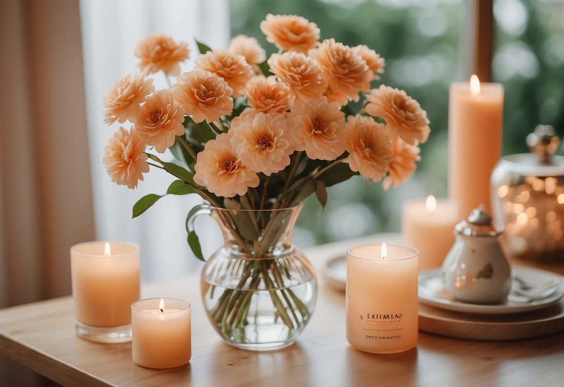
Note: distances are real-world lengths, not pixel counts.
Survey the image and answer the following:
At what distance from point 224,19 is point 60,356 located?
112 cm

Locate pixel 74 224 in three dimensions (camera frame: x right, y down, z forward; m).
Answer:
(-0.45, 0.07, 1.37)

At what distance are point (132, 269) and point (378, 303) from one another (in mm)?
341

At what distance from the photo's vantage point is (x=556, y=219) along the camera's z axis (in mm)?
1258

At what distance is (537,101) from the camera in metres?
4.08

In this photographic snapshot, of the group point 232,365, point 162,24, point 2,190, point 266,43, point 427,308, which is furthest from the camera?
point 266,43

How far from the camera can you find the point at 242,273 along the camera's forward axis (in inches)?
32.7

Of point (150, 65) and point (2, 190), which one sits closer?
point (150, 65)

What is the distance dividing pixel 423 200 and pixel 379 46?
10.7ft

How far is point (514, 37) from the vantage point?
157 inches

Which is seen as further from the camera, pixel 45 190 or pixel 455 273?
pixel 45 190

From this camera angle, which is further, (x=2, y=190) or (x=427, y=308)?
(x=2, y=190)

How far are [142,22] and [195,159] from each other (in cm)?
88

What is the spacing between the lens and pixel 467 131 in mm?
1296

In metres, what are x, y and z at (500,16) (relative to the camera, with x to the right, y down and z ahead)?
(1.33, -1.08, 3.88)

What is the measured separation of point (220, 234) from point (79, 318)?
3.03ft

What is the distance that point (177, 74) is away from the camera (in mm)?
869

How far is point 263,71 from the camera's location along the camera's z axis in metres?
0.91

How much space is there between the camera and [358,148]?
0.75 meters

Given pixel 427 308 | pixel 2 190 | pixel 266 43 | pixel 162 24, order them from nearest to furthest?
1. pixel 427 308
2. pixel 2 190
3. pixel 162 24
4. pixel 266 43

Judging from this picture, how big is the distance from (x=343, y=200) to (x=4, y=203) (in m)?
3.26

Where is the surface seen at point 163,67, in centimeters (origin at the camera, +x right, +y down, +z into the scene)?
(-16, -17, 85)

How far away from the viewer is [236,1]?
13.4ft
